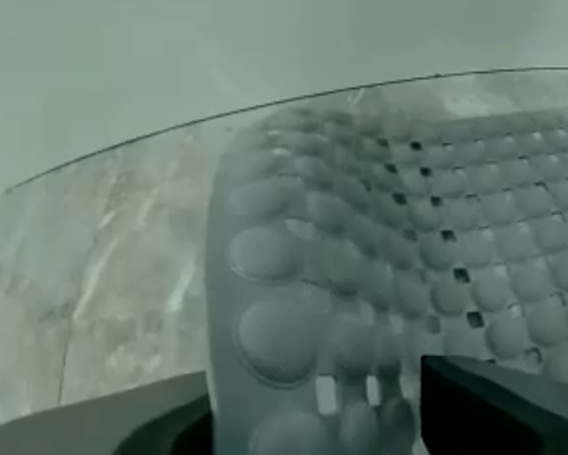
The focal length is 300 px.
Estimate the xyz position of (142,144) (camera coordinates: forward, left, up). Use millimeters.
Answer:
(331, 163, 91)

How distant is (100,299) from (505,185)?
32.3 cm

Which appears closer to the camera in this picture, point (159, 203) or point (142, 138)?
point (159, 203)

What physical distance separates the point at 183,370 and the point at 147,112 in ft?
0.844

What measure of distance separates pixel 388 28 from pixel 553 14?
174mm

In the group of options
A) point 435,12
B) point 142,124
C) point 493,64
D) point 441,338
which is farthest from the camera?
point 142,124

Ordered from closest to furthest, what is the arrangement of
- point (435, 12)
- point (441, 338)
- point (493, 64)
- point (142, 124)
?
point (441, 338) → point (435, 12) → point (493, 64) → point (142, 124)

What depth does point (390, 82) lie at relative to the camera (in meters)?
0.268

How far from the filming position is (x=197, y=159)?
0.284 m

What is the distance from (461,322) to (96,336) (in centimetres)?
25.5

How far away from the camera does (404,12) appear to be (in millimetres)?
209

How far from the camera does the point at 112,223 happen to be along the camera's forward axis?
0.276 metres

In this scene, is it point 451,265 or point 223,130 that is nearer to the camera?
point 451,265

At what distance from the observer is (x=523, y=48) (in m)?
0.211

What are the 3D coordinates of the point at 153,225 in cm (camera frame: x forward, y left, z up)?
(25.6, 11.1, 0.1)

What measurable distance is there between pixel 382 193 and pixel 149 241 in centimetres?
18.8

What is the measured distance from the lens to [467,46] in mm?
223

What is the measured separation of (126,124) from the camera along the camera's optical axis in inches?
12.58

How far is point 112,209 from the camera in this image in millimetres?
287

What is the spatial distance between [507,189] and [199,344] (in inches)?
9.18

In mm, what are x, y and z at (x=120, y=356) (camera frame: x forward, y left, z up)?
(202, 119, -91)

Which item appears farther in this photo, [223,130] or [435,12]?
[223,130]

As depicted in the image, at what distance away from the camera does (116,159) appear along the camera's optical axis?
33.2 cm
